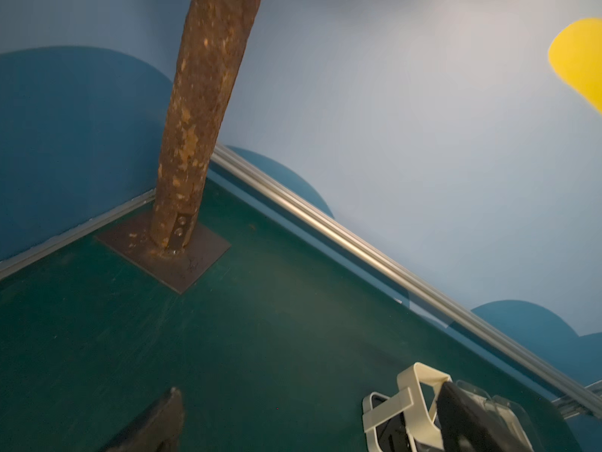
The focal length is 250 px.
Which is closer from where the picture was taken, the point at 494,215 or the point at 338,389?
the point at 338,389

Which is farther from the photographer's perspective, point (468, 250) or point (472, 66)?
point (468, 250)

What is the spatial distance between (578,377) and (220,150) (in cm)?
104.4

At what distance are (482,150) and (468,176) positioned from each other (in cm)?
4.8

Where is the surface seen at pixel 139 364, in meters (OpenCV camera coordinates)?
(-0.174, 0.139, 0.268)

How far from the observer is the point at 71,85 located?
0.299 metres

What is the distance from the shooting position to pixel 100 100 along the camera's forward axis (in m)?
0.338

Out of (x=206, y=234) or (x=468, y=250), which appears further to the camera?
(x=468, y=250)

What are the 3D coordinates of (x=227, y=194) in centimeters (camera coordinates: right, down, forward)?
(-16.0, -6.2, 56.7)

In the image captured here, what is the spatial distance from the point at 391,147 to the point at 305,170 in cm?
18.2

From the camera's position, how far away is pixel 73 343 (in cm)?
25.6

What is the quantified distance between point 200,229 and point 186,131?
0.207 meters

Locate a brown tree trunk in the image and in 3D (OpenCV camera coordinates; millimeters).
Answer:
(196, 118), at (-106, -101, 268)

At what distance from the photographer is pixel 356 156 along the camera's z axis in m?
0.525

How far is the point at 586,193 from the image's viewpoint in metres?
0.455

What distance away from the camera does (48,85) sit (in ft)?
0.916

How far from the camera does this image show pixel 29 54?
256 millimetres

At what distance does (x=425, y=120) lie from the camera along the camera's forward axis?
470 millimetres
